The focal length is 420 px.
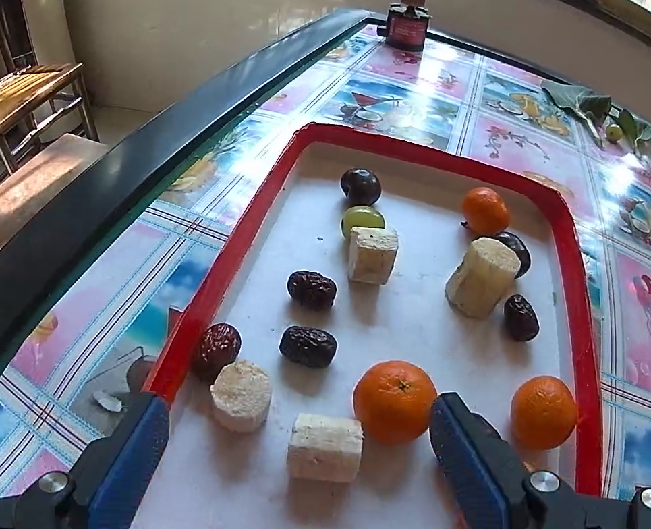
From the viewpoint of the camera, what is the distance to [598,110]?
1.473 feet

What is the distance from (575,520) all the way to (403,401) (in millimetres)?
104

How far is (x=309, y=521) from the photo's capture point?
0.15 meters

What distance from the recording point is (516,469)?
0.07 metres

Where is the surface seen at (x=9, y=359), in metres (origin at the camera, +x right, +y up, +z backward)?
(-0.175, -0.051, -0.177)

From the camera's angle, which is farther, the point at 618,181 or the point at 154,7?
the point at 154,7

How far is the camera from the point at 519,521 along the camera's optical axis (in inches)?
2.43

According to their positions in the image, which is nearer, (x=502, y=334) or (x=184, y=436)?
(x=184, y=436)

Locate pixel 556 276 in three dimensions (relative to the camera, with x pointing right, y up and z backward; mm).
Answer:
(156, -7, -249)

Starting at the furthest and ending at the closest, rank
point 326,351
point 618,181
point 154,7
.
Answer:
point 154,7
point 618,181
point 326,351

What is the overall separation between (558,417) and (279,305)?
15.1 centimetres

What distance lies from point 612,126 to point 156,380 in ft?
1.83

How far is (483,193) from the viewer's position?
252mm

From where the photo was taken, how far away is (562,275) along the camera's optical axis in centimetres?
24.4

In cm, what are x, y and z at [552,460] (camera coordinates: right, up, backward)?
(11.7, -9.7, -17.2)

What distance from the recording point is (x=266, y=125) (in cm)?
34.4

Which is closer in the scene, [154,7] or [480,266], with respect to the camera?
[480,266]

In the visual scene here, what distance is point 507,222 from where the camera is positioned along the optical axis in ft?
0.84

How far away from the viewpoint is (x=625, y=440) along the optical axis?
18.0cm

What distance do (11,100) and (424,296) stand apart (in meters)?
1.32

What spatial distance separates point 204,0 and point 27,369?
4.931 feet

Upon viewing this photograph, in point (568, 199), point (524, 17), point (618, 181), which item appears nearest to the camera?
point (568, 199)

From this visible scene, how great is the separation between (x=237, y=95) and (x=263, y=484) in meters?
0.33
